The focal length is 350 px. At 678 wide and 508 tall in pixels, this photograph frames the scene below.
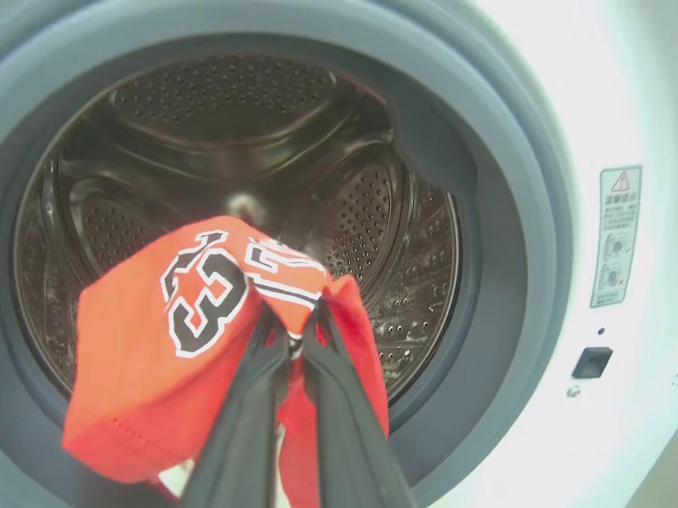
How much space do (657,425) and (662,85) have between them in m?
0.191

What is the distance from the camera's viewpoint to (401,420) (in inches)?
10.03

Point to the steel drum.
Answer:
(239, 133)

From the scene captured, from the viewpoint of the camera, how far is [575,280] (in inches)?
7.23

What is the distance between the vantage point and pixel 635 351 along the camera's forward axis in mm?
199

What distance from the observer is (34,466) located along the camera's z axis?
6.65 inches

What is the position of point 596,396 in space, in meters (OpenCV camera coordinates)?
(0.146, 0.081, 0.207)

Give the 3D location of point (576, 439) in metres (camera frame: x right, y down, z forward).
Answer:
(0.143, 0.113, 0.216)

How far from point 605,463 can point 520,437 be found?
6.2cm

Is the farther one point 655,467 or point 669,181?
point 655,467

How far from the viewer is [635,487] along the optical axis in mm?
229

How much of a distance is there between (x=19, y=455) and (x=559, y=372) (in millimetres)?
309

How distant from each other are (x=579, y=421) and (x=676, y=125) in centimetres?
16.2

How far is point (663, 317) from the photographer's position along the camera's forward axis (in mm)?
192

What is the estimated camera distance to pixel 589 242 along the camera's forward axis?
17.6 centimetres

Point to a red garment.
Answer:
(138, 367)

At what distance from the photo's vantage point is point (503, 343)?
0.191 m

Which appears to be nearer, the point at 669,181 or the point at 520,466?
the point at 669,181
